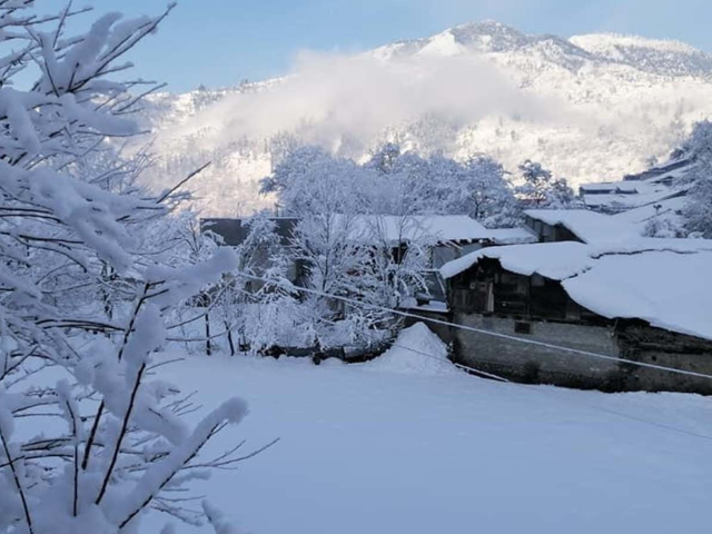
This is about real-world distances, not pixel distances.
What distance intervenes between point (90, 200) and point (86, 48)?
0.52 m

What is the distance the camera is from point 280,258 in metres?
24.7

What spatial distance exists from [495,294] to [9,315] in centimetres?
1775

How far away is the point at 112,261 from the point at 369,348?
19.4m

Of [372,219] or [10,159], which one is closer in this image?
[10,159]

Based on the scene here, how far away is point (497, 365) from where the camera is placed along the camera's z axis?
18845 mm

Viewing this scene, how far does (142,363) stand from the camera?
1303 mm

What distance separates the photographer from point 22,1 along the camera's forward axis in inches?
86.8

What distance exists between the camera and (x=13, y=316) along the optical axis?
2.26 metres

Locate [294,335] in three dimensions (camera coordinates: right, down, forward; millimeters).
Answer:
(-2505, 2765, 21551)

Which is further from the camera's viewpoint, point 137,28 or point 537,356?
point 537,356

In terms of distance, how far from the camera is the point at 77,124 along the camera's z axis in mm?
2160

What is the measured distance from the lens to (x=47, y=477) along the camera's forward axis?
7.69ft

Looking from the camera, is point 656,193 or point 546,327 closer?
point 546,327

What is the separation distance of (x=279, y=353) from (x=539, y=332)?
9.82 metres

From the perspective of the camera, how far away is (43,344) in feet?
7.82

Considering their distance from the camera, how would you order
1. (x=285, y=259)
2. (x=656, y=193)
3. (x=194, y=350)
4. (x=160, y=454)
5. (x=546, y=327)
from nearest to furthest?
(x=160, y=454) → (x=546, y=327) → (x=194, y=350) → (x=285, y=259) → (x=656, y=193)

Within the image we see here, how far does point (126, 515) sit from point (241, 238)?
28.4 meters

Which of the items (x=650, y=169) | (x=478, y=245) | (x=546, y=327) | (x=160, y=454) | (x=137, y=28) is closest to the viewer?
(x=137, y=28)

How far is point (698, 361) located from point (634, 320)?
191 centimetres

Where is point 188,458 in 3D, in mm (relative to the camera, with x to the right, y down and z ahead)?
(-464, 531, 1463)

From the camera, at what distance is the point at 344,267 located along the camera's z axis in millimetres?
22484

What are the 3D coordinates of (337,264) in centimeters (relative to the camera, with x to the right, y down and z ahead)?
(-79, -12, 2261)
